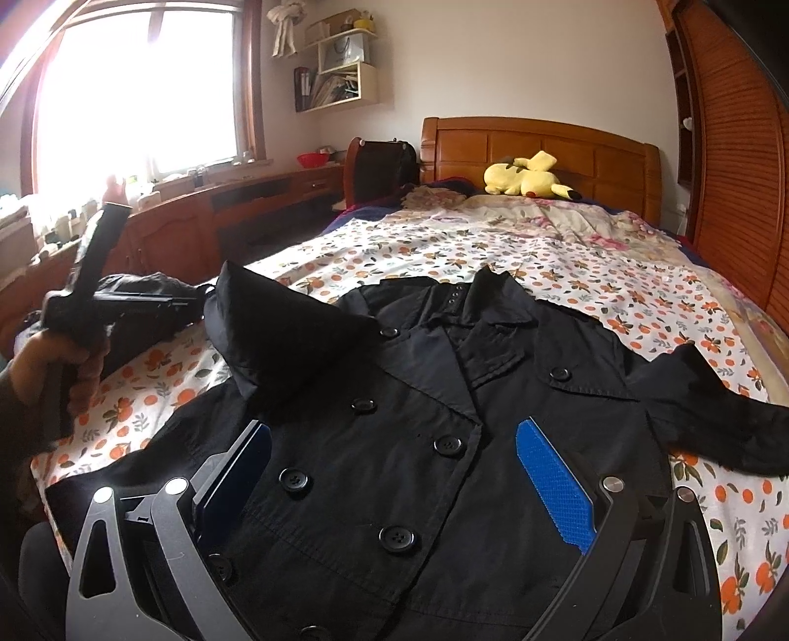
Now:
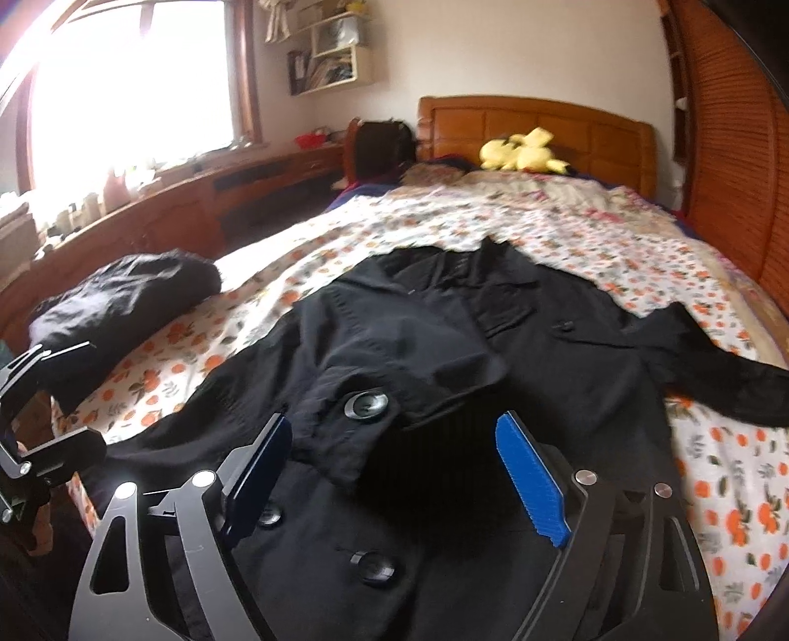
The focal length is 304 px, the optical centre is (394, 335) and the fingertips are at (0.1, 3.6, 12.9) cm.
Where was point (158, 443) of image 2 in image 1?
[122, 480]
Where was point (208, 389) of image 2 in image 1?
[172, 430]
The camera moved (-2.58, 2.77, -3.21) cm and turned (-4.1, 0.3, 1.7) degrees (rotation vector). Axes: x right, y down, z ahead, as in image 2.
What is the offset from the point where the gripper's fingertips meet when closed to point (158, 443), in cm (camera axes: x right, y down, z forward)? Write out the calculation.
Match in image 1: (122, 480)
Lens distortion: too large to triangulate
Depth by eye ~ 21.0 cm
Right of the camera ~ -22.5 cm
Down from the camera ~ 10.3 cm
From the fingertips = (right, down, depth) - fingertips = (-22.5, 10.3, 21.0) - (0.1, 3.6, 12.9) = (-22.6, 6.7, 8.1) cm
Between the fingers? no
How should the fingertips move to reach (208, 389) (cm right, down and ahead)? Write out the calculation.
Match in image 1: (172, 430)
Lens distortion: too large to triangulate
Depth by eye ~ 26.4 cm
Right of the camera ~ -18.9 cm
Down from the camera ~ 5.6 cm
From the fingertips = (right, down, depth) - fingertips = (-18.9, 5.6, 26.4) - (0.1, 3.6, 12.9) = (-19.0, 2.0, 13.5) cm
Between the fingers? no
